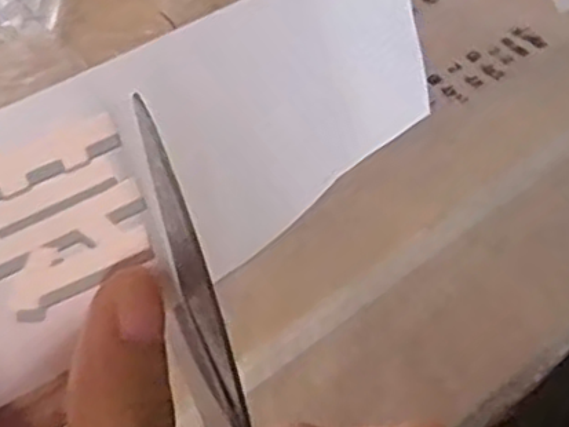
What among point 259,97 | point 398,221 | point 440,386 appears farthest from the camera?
point 398,221

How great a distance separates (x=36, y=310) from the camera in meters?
0.153

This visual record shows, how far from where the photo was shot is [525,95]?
546 millimetres

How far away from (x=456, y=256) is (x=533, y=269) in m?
0.041

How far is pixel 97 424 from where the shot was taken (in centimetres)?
14.6

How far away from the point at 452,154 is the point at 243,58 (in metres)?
0.346

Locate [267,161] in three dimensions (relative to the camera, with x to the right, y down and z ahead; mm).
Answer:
(-4, -11, 182)

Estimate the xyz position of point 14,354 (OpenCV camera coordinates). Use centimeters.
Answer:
(-5.0, 2.6, 15.2)

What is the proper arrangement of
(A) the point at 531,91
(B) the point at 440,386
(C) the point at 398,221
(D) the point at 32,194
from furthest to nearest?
(A) the point at 531,91 > (C) the point at 398,221 > (B) the point at 440,386 > (D) the point at 32,194

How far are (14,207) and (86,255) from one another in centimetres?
1.7

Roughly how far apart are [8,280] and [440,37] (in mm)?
474

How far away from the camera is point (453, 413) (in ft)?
1.320

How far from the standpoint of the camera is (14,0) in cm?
56.6

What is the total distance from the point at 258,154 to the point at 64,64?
0.393 m

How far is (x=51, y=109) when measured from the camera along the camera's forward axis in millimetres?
148

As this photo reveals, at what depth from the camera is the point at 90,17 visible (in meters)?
0.567

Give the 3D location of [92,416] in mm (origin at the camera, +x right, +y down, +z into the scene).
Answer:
(-34, 35, 147)

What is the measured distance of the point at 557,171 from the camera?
503mm

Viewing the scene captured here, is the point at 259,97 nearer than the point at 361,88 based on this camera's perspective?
Yes

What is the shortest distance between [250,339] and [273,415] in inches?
1.68

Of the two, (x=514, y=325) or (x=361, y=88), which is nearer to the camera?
(x=361, y=88)

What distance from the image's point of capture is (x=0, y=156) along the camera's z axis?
143mm

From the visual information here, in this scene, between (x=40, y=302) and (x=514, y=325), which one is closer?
(x=40, y=302)
